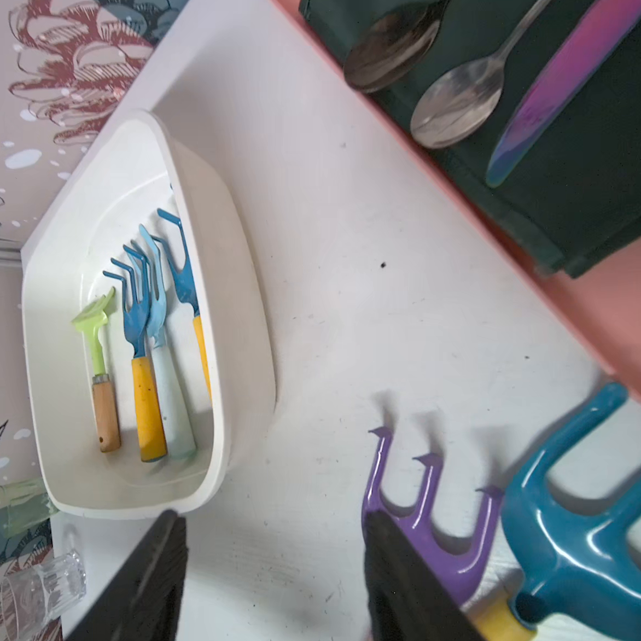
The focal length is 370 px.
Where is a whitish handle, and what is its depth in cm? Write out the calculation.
Position in the image: (171, 400)
Opposite edges: (159, 346), (183, 456)
Size in the image = sqrt((183 - 159)^2 + (456 - 346)^2) = 113 px
Actual size: about 10.4 cm
Depth = focal length * actual size / size in the image = 370 * 10.4 / 113 = 34.1 cm
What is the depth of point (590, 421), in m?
0.16
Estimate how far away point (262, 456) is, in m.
0.30
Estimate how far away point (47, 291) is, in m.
0.47
